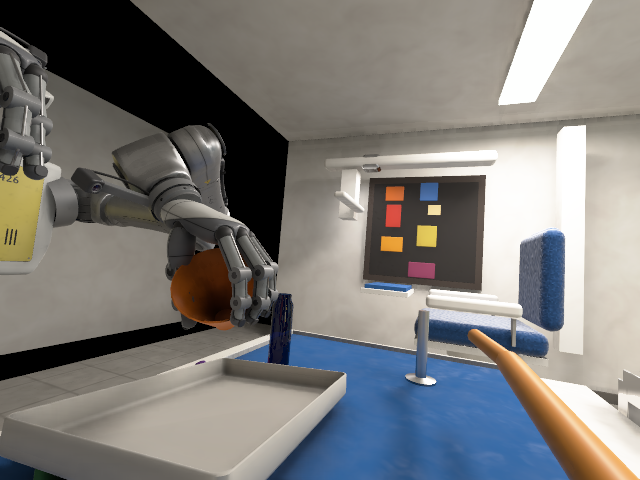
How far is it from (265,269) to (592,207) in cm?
402.5

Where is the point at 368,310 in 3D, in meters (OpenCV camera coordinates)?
(0.608, 0.883, 3.849)

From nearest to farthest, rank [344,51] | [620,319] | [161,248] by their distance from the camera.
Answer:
1. [344,51]
2. [620,319]
3. [161,248]

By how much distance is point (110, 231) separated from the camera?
382.9 centimetres

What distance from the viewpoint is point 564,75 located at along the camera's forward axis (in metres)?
2.601

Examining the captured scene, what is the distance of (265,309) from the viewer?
341 millimetres

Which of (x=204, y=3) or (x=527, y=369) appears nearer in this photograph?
(x=527, y=369)

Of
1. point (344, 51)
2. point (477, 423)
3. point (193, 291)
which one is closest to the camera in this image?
point (193, 291)

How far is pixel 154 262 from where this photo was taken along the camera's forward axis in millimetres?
4444

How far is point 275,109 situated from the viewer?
358.6 centimetres

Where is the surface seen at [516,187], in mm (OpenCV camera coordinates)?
(2178, -582, 3406)

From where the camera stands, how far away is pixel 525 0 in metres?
1.933

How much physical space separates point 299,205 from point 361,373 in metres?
3.840

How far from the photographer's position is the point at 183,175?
40.4 centimetres

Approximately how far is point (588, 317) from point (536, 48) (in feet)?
8.436

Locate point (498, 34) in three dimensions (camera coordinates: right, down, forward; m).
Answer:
(1.290, -1.485, 2.220)

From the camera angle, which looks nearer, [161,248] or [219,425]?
[219,425]

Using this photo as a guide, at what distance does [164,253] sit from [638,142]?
5.835 meters

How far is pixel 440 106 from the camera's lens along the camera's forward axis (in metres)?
3.239

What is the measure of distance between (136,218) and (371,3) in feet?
7.019

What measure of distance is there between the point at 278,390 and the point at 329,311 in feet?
12.000

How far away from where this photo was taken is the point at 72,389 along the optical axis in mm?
2340
